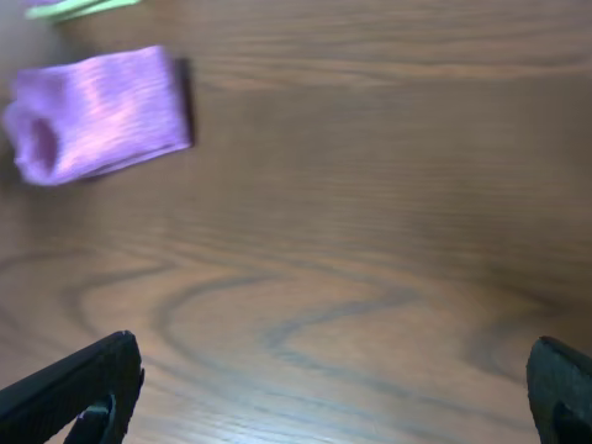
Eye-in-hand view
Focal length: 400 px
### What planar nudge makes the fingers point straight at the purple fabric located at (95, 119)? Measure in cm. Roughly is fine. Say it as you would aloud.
left twenty-two centimetres, up zero centimetres

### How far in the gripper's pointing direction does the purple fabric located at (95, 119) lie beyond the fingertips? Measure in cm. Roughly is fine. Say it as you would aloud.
thirty-one centimetres

